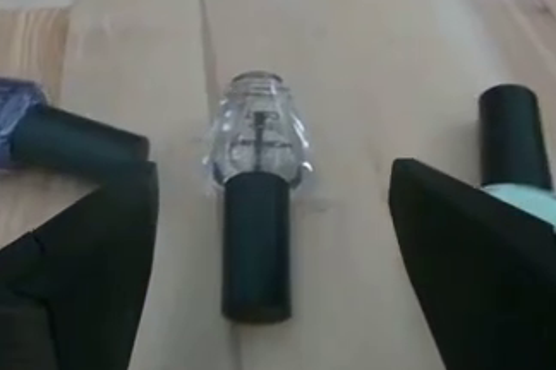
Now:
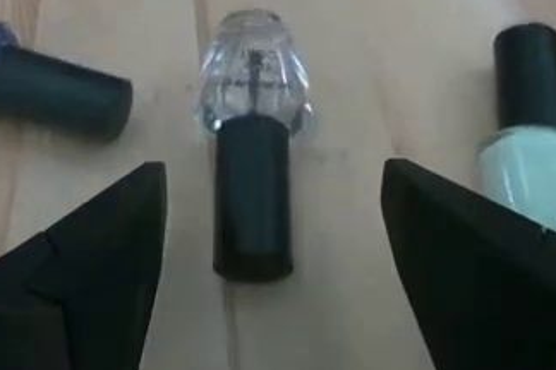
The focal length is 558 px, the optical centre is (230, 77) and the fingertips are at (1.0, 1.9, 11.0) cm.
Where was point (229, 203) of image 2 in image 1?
[235, 250]
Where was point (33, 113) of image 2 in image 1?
[60, 166]
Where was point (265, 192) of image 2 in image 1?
[268, 243]
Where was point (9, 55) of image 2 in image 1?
[40, 113]
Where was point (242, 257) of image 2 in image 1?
[247, 302]
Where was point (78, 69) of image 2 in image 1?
[101, 127]
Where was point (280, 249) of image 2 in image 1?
[281, 295]
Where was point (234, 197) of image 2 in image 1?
[239, 245]
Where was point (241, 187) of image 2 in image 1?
[246, 238]
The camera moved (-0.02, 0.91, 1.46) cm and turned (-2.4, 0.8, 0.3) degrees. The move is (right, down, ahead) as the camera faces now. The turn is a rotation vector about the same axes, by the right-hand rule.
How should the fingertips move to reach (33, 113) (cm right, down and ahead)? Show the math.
In image 1: (60, 166)
Lens distortion: small
Without the rotation = (60, 166) rotated by (2.4, -0.8, -0.3) degrees = (53, 143)
Parallax in y = 143 - 113 = 30 px
Pixels from centre = 143 - 77 = 66 px
Depth = (focal length * move down - pixels from centre * move ahead) / parallax = (558 * 0.91 - 66 * 1.46) / 30 = (507.78 - 96.36) / 30 = 411.42 / 30 = 13.7 cm
Right of the camera = (x - centre x) * depth / focal length = (33 - 230) * 13.7 / 558 = -4.8 cm
Down from the camera = (y - centre y) * depth / focal length = (113 - 77) * 13.7 / 558 = 0.9 cm
From the fingertips = (right, down, depth) - fingertips = (-4.8, 0.9, 13.7) - (1.0, 1.9, 11.0) = (-5.8, -1.0, 2.7) cm
Would closing now pinch that exact spot? no
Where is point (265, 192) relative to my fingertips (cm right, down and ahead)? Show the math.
In image 1: (268, 243)
Lens distortion: small
Without the rotation = (268, 243) rotated by (2.4, -0.8, -0.3) degrees = (261, 218)
Parallax in y = 218 - 192 = 26 px
Pixels from centre = 218 - 77 = 141 px
Depth = (focal length * move down - pixels from centre * move ahead) / parallax = (558 * 0.91 - 141 * 1.46) / 26 = (507.78 - 205.86) / 26 = 301.92 / 26 = 11.6 cm
Right of the camera = (x - centre x) * depth / focal length = (265 - 230) * 11.6 / 558 = 0.7 cm
Down from the camera = (y - centre y) * depth / focal length = (192 - 77) * 11.6 / 558 = 2.4 cm
From the fingertips = (right, down, depth) - fingertips = (0.7, 2.4, 11.6) - (1.0, 1.9, 11.0) = (-0.3, 0.5, 0.6) cm
Would closing now pinch that exact spot? yes
